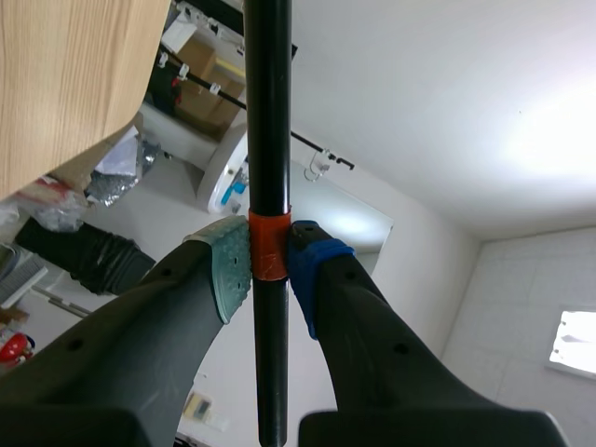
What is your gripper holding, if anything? A black rod with an orange band
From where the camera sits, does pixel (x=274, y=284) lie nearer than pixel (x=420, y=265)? yes
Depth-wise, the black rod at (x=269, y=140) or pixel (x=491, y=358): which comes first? the black rod at (x=269, y=140)
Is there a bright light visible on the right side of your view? Yes, there is
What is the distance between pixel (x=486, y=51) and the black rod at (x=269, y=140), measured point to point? 5.1 ft
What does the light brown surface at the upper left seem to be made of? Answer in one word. Wood
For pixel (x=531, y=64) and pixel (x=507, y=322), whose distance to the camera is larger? pixel (x=507, y=322)
